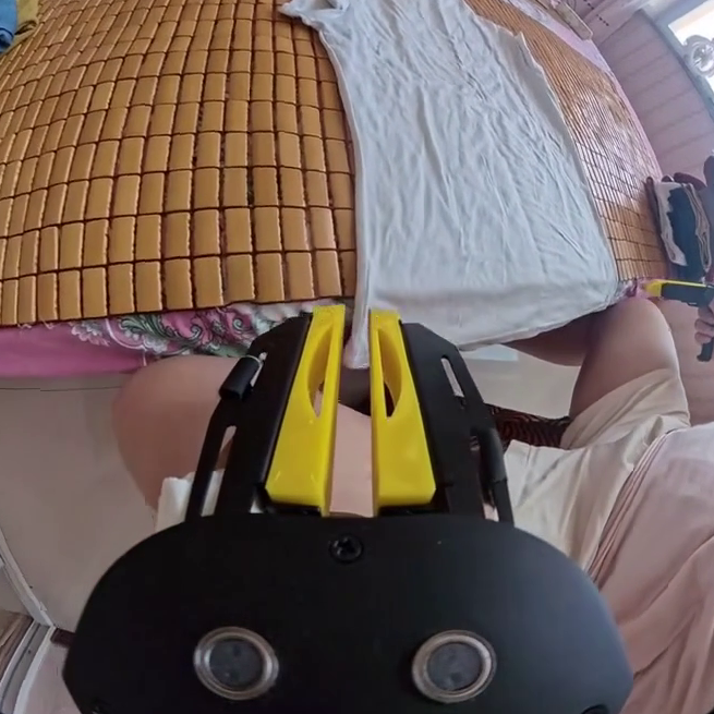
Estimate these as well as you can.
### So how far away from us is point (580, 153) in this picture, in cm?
41.7 cm

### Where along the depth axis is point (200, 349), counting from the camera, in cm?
23.6 cm

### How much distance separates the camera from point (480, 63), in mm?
333 mm

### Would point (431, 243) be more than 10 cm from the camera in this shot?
yes

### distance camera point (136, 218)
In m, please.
0.195 m

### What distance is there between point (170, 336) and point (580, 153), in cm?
72.5 cm

